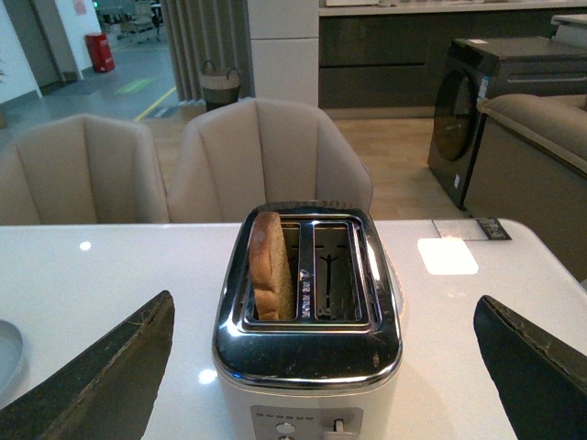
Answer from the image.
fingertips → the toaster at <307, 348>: 19 centimeters
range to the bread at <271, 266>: 31 centimeters
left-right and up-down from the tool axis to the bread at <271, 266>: Left by 3 centimeters, then down by 12 centimeters
